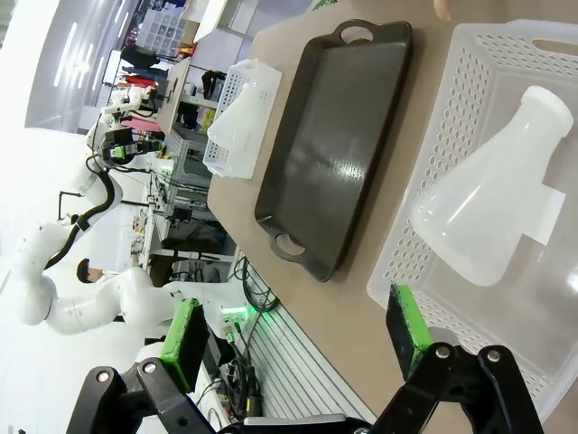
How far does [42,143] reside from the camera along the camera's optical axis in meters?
3.468

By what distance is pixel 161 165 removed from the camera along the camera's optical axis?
2.364m

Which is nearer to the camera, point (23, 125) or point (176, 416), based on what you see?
point (176, 416)

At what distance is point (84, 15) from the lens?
3646 millimetres

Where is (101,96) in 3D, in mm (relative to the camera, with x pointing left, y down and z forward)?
(3506, -2405, 5079)

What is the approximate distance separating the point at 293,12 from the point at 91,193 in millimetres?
2880

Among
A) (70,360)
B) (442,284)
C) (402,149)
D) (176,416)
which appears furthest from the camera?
(70,360)

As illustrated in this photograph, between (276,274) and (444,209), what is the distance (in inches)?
17.02

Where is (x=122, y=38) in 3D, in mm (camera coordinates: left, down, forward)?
(3061, -3417, 4756)

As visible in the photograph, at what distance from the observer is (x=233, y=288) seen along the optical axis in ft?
3.424

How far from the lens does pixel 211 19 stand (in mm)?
1653

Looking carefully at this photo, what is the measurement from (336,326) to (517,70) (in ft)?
1.370

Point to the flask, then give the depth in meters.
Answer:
[479, 218], 0.232 meters

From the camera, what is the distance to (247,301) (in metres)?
1.008

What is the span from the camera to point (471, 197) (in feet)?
0.772

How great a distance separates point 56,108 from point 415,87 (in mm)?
5716

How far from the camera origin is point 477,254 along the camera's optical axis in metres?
0.232

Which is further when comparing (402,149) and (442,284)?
(402,149)
